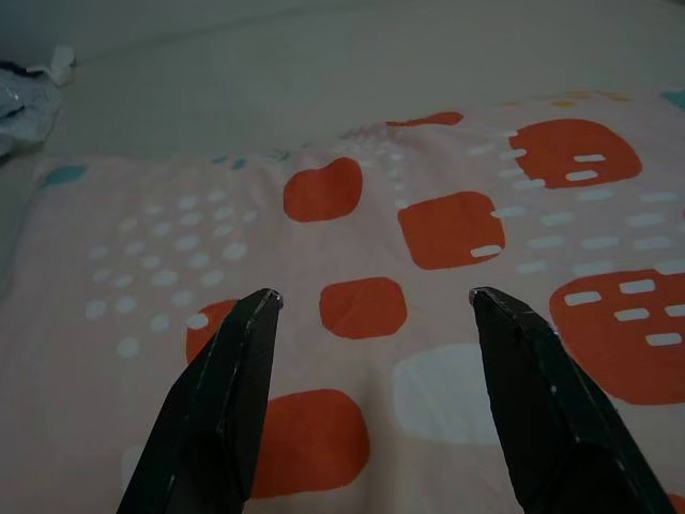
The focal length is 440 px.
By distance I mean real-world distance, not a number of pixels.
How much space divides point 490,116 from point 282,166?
163 mm

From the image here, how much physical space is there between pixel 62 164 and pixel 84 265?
15.0 centimetres

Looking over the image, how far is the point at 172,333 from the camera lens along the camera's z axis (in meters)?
0.257

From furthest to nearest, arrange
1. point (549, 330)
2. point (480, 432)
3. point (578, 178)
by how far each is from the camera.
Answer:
point (578, 178), point (480, 432), point (549, 330)

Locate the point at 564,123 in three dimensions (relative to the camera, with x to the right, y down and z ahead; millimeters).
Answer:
(152, -92, 298)

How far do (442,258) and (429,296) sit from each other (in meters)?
0.025

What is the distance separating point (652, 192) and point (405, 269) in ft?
0.499

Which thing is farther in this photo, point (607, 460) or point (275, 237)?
point (275, 237)

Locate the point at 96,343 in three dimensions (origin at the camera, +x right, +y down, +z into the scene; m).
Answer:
(-0.148, 0.052, 0.263)

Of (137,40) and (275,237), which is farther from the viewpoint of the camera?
(137,40)

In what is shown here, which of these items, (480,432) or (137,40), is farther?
(137,40)

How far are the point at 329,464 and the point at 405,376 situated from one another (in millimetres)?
56

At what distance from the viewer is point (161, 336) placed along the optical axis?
25.8cm

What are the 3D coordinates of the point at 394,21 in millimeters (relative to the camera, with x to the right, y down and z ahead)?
(93, -425, 787)

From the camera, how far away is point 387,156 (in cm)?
31.7

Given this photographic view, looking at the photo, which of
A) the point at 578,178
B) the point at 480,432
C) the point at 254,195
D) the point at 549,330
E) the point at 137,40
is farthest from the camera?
the point at 137,40

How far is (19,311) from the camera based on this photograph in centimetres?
28.8

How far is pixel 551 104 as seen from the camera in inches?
12.67

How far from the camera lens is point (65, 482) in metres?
0.231

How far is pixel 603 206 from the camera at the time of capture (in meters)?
0.252

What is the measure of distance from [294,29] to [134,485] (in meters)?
0.873

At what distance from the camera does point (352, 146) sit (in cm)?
34.2

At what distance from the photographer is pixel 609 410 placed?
0.070 metres
